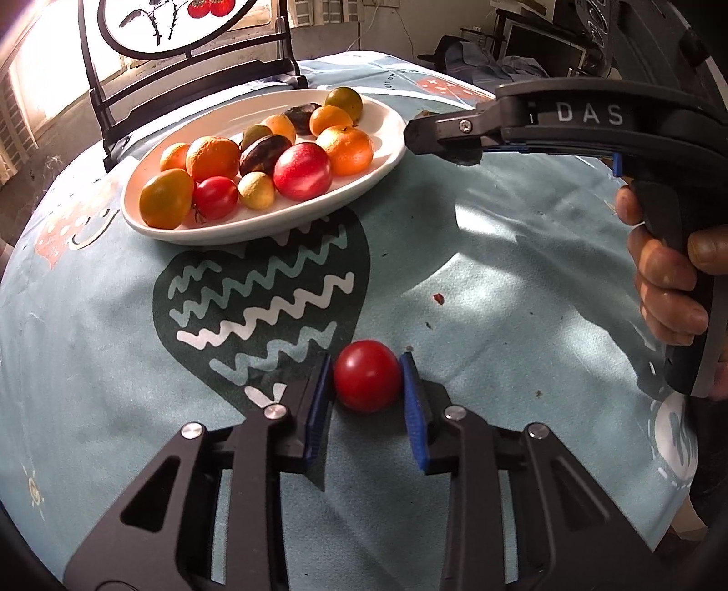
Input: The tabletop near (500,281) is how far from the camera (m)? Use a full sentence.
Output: The camera depth at the tabletop near (500,281) is 0.156 meters.
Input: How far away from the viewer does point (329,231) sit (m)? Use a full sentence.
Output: The picture puts point (329,231) at a depth of 0.175 meters.
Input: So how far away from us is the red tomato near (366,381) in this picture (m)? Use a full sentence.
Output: From the lens, the red tomato near (366,381) is about 0.105 meters away.
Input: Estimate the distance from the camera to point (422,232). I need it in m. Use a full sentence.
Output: Point (422,232) sits 0.176 meters from the camera.
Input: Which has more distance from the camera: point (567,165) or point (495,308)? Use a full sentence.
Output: Between point (495,308) and point (567,165), the greater distance from the camera belongs to point (567,165).
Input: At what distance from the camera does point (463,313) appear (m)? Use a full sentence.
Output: Relative to the camera, point (463,313) sits at a depth of 0.146 meters.
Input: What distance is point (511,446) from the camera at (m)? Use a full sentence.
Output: Point (511,446) is at a depth of 0.065 meters.
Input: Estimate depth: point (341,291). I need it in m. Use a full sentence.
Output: The camera sees point (341,291) at a depth of 0.154 meters.
